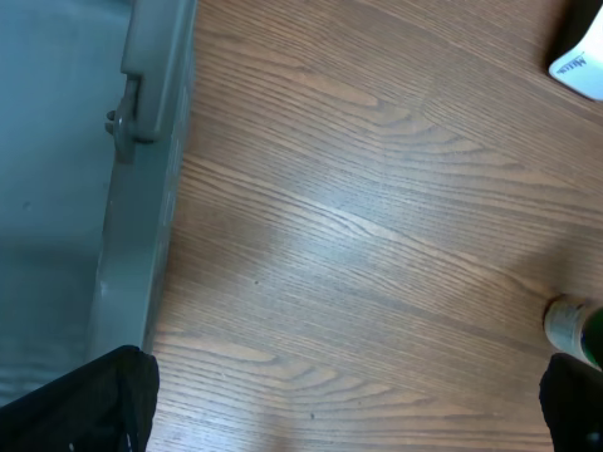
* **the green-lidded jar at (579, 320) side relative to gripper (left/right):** right
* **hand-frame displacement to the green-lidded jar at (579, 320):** right: 24.4 cm / down: 20.3 cm / forward: 26.8 cm
